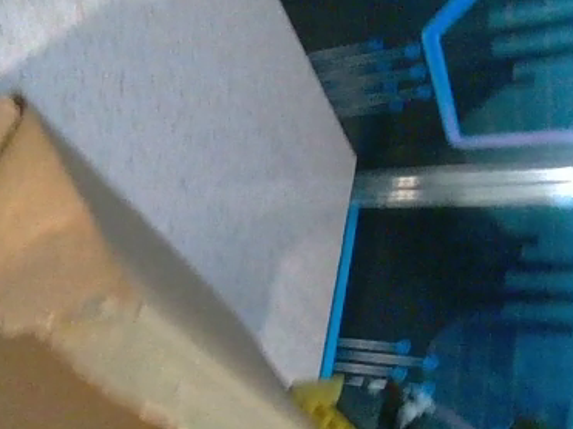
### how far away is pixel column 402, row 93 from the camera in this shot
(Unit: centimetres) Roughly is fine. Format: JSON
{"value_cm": 81}

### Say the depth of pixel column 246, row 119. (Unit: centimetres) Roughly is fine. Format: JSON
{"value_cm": 62}

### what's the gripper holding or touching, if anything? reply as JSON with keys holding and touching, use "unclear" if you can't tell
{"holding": "unclear", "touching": "unclear"}

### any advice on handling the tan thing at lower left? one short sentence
It looks like cardboard, so grip it gently to avoid crushing the edges.

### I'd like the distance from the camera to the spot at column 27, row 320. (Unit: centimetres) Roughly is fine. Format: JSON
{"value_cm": 20}

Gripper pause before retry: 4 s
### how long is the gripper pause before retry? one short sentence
The gripper pauses for 4 s before retrying.

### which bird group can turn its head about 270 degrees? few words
owls

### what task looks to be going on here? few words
unclear, maybe handling a cardboard-like item

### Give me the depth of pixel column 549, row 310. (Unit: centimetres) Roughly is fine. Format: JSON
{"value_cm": 81}

